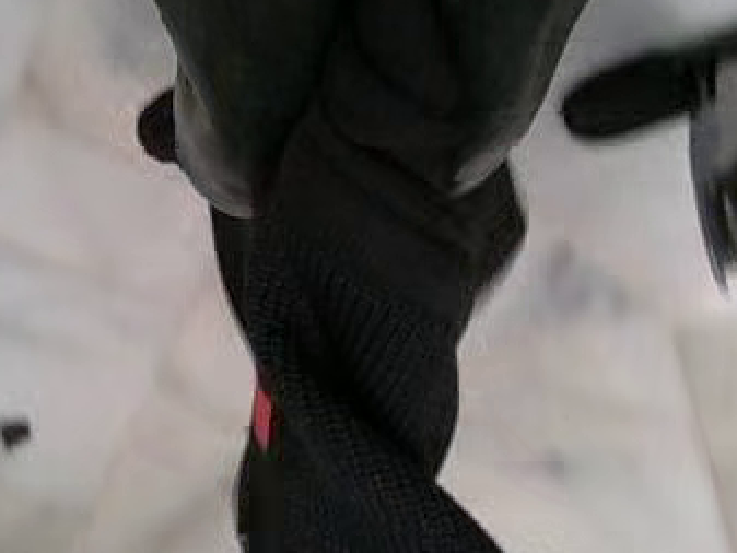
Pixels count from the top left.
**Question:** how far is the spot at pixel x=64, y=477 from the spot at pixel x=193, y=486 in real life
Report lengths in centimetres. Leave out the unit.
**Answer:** 15.4

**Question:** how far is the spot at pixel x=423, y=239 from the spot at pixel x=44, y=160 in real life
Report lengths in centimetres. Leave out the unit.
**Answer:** 83.4

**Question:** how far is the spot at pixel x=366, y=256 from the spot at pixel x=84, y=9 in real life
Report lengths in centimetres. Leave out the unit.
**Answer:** 77.8

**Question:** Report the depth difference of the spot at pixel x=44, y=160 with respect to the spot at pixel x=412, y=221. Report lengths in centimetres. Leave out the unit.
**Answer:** 76.0

